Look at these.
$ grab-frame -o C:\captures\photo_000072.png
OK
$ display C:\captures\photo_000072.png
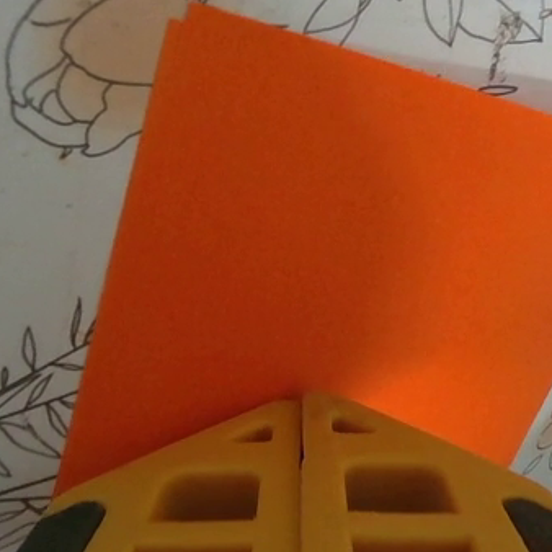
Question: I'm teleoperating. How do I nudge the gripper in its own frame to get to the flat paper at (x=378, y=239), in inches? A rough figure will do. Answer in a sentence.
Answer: Along the gripper's own axes, the flat paper at (x=378, y=239) is offset from the fingertips by 0 inches to the right, 1 inch up and 0 inches forward.

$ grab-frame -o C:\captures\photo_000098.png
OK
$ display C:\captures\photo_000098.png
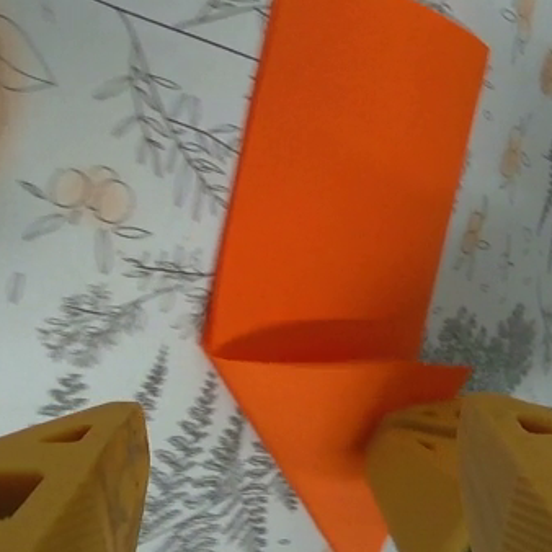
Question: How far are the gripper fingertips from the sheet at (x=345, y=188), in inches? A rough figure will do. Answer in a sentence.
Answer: Measured at the fingertips, my distance to the sheet at (x=345, y=188) is 4 inches.

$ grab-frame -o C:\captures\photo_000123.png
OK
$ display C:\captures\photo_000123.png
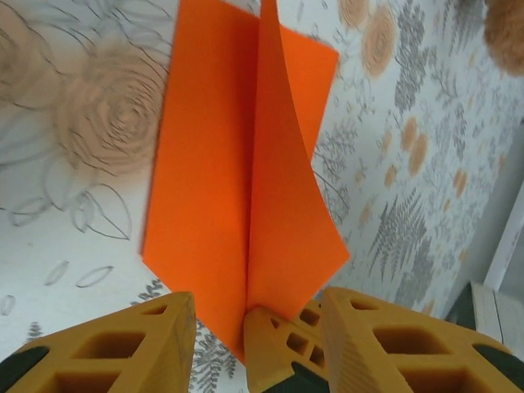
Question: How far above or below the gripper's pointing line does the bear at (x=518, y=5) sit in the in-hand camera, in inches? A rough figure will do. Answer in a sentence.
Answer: According to the wrist camera, the bear at (x=518, y=5) sits relative to the claw's center line at 3 inches up.

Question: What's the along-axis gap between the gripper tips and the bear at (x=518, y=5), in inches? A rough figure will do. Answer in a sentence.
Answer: Measured along the approach axis, the fingertips are short of the bear at (x=518, y=5) by 9 inches.

